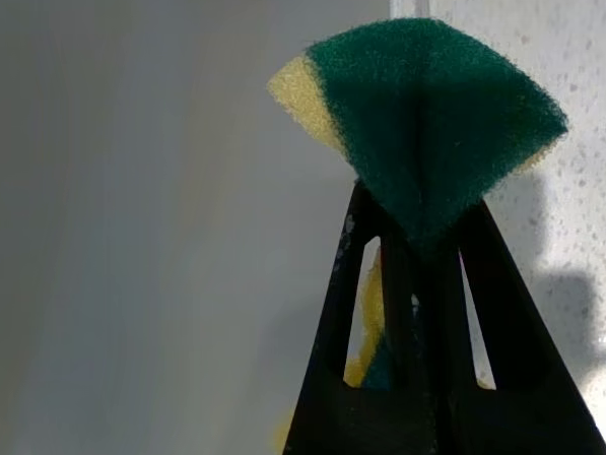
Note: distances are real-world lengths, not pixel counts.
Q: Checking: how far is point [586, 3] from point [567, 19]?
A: 0.015 meters
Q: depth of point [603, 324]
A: 0.353 meters
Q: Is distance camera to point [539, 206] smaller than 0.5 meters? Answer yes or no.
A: yes
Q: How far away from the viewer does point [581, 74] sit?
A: 0.387 meters
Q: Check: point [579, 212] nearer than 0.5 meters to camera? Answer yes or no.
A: yes
